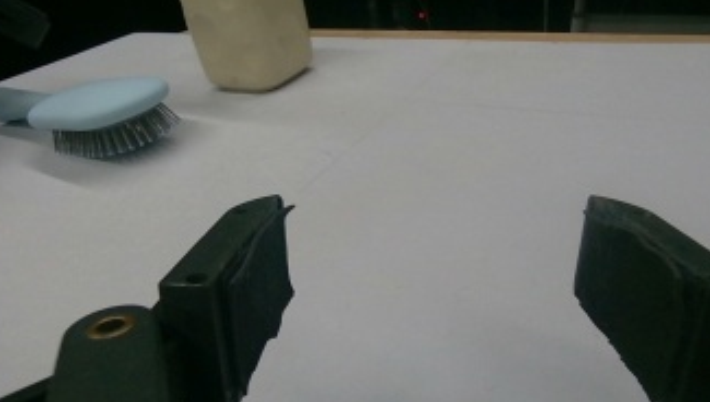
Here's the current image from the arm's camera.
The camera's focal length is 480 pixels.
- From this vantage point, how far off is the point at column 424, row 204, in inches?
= 9.4
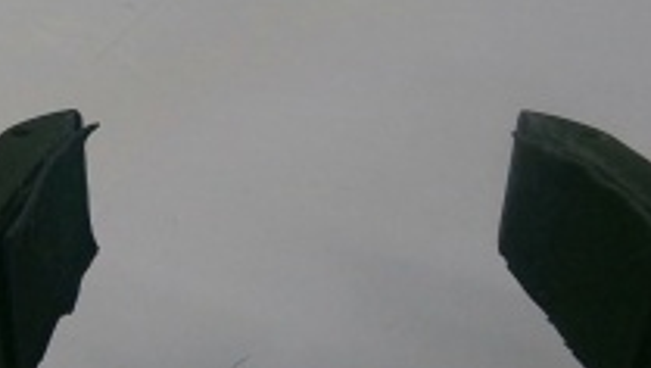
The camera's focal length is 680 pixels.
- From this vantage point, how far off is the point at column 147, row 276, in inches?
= 6.8
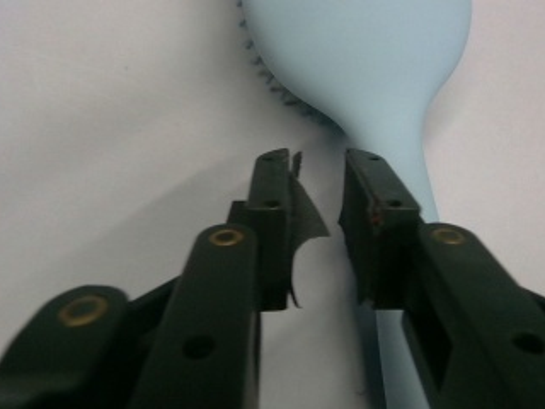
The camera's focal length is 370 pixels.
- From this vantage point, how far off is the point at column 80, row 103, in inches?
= 5.2
